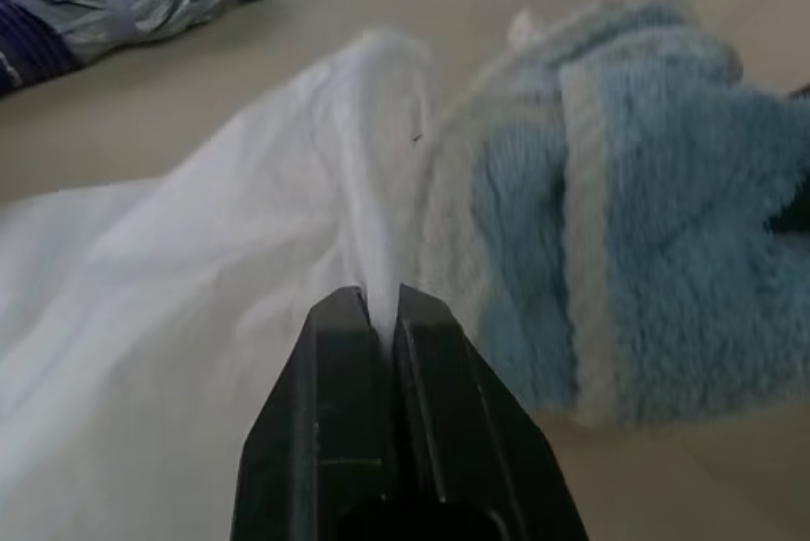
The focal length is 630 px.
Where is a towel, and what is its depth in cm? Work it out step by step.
Position in the image: (614, 253)
Opposite edges: (416, 211), (785, 211)
Apparent size = 785 - 416 = 369 px
Physical size ≈ 6.5 cm
Distance = focal length · physical size / apparent size = 630 · 6.5 / 369 = 11.1 cm
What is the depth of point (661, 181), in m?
0.108
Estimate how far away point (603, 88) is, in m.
0.115
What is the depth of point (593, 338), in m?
0.110
